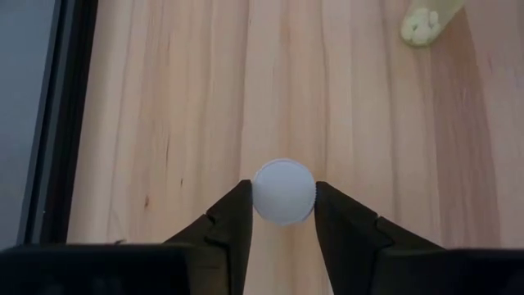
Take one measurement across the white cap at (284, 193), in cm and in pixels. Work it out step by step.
Physical size ≈ 2.6 cm
Edges: (284, 159), (284, 224)
Apparent size = 224 − 159 = 65 px
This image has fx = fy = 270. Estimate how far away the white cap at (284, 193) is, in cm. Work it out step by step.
Depth = focal length × physical size ÷ apparent size = 270 × 2.6 ÷ 65 = 10.8 cm
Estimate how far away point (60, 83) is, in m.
0.191
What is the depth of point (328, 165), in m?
0.159
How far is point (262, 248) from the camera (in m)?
0.161
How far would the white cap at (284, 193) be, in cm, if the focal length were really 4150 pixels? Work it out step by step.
Depth = focal length × physical size ÷ apparent size = 4150 × 2.6 ÷ 65 = 166.0 cm
